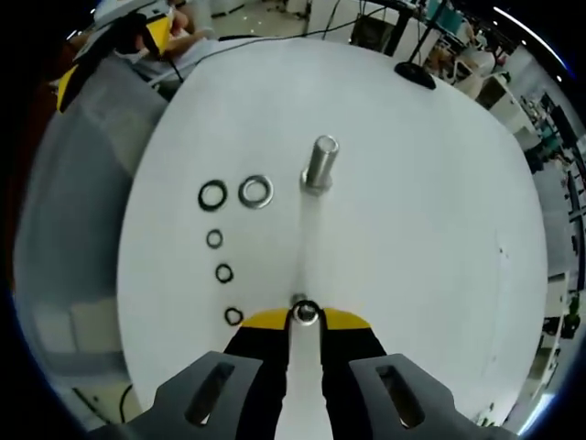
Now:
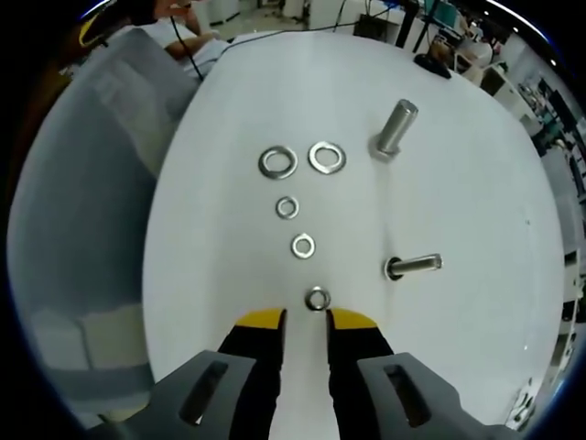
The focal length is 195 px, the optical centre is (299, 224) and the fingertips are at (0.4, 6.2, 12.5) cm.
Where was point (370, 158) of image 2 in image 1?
[300, 191]
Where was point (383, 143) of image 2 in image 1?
[311, 178]
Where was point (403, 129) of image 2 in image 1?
[327, 167]
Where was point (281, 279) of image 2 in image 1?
[207, 296]
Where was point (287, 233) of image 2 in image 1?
[214, 261]
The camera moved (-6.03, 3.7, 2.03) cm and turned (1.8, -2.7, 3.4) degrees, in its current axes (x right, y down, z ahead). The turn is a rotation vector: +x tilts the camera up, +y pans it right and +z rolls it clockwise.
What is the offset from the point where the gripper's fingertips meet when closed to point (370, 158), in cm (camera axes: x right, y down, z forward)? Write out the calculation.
Same point in image 1: (300, 191)
Lens distortion: too large to triangulate
Depth by eye ~ 17.1 cm
Right of the camera ~ 6.8 cm
Down from the camera ~ -6.4 cm
Offset = (right, down, depth) - fingertips = (6.8, -6.4, 17.1) - (0.4, 6.2, 12.5) = (6.4, -12.6, 4.6) cm
Between the fingers? no
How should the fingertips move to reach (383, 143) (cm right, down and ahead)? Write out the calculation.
Same point in image 1: (311, 178)
Lens distortion: too large to triangulate
Depth by eye ~ 15.7 cm
Right of the camera ~ 7.8 cm
Down from the camera ~ -7.5 cm
Offset = (right, down, depth) - fingertips = (7.8, -7.5, 15.7) - (0.4, 6.2, 12.5) = (7.4, -13.7, 3.2) cm
Between the fingers? no
